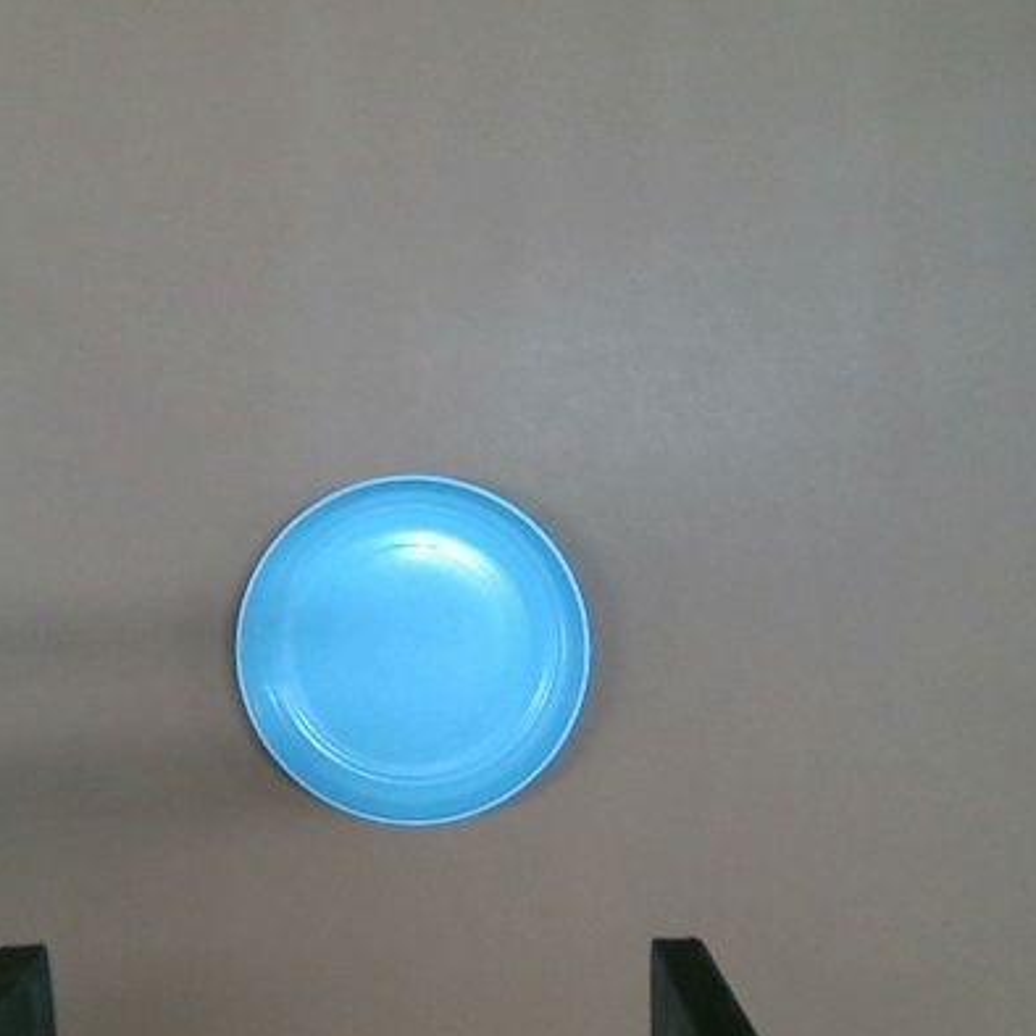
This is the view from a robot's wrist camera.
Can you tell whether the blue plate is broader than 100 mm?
Yep.

